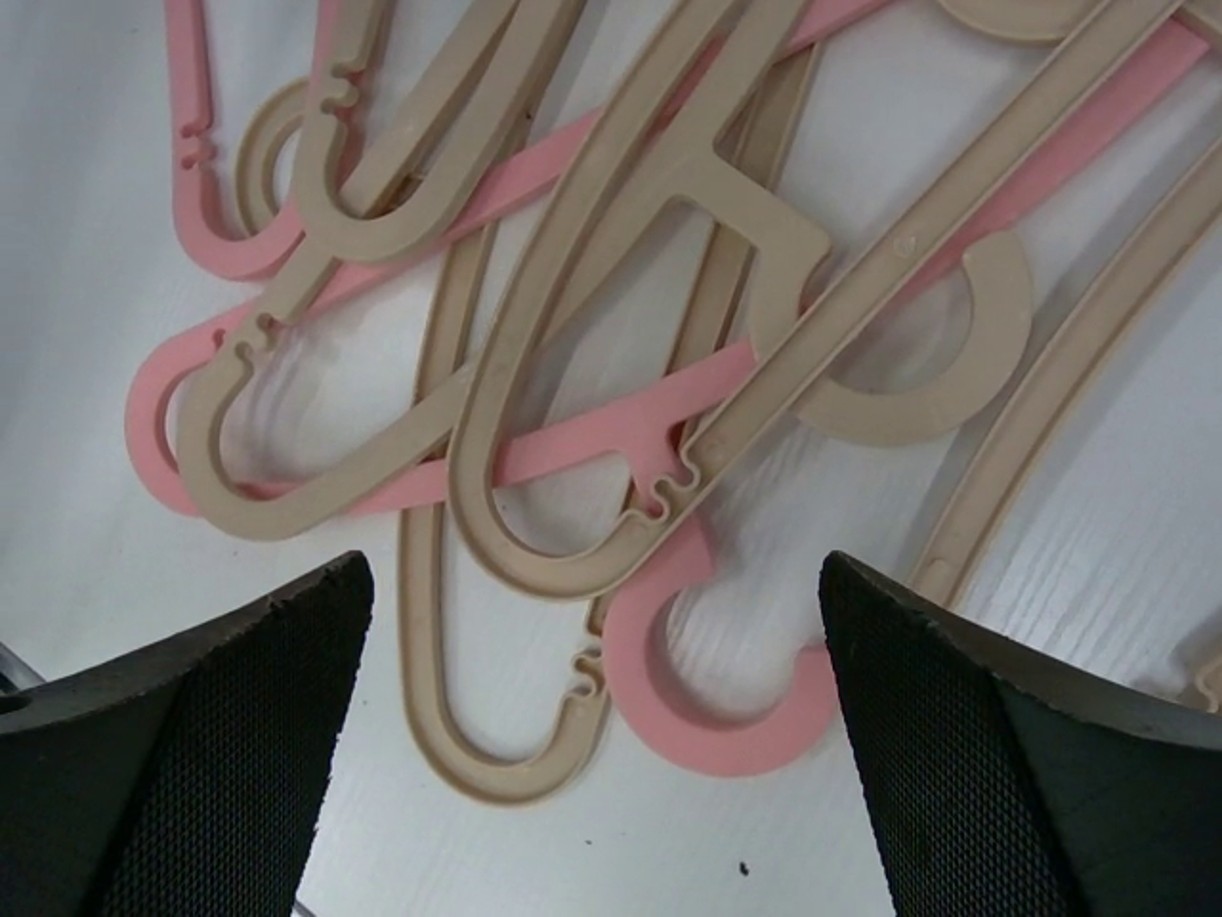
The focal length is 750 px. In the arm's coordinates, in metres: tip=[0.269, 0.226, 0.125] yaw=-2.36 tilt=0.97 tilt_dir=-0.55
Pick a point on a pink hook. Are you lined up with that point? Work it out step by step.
Pink hook: at (736, 730)
Where the gripper would land if lowered straight down: (697, 544)
Offset right in the picture: about 0.012 m
Offset up in the picture: about -0.061 m
Picture right, in the arm's axes = (cos(yaw), sin(yaw)) = (cos(-2.36), sin(-2.36)) = (-0.710, -0.704)
Picture up, in the arm's axes = (-sin(yaw), cos(yaw)) = (0.704, -0.710)
Move = offset right * picture right + offset up * picture up = 0.012 * (-0.710, -0.704) + (-0.061) * (0.704, -0.710) = (-0.051, 0.035) m
Target = tip + move = (0.269, 0.226) + (-0.051, 0.035) = (0.218, 0.261) m
Distance to move = sqrt((-0.051)^2 + 0.035^2) = 0.062 m
Lined up (within 0.02 m)? 0.062 >= 0.02, so no
